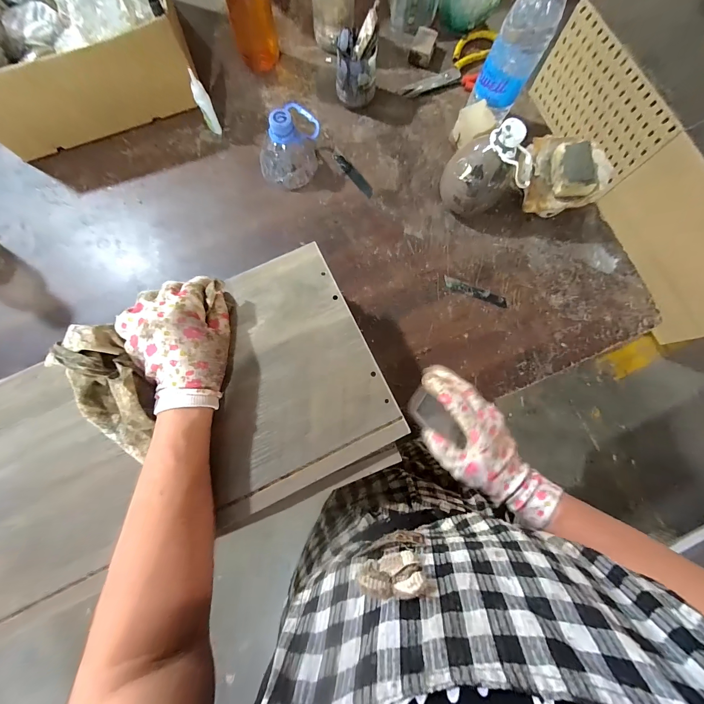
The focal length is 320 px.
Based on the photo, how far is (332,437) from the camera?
33.8cm

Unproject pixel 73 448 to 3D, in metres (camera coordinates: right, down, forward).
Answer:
(-0.283, 0.098, 0.324)

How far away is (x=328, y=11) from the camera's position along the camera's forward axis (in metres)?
0.50

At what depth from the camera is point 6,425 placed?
0.33 meters

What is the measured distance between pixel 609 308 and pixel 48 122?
892 millimetres

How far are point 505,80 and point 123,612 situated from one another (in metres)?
0.71

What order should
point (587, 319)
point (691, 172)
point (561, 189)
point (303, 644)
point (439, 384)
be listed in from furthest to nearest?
point (691, 172) > point (587, 319) > point (561, 189) > point (439, 384) > point (303, 644)

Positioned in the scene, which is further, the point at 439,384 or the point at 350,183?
the point at 350,183

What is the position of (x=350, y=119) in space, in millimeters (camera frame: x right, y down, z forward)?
(-2, -384, 525)

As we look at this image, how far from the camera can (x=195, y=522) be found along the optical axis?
0.933ft

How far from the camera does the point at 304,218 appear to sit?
1.617ft

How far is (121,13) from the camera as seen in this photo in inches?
15.70

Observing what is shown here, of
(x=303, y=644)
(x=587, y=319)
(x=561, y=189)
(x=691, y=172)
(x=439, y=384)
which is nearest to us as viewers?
(x=303, y=644)

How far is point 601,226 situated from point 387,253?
342 mm

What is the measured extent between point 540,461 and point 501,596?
4.001ft

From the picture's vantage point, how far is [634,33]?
97.2 centimetres

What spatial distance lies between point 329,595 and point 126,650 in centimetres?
15.1

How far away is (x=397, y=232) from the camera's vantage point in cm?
49.8

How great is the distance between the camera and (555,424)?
1206mm

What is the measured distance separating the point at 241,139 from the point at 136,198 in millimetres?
191

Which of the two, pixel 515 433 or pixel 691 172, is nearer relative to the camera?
pixel 691 172

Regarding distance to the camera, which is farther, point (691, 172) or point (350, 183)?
point (691, 172)

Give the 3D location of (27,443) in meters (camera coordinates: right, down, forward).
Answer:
(-0.329, 0.093, 0.323)
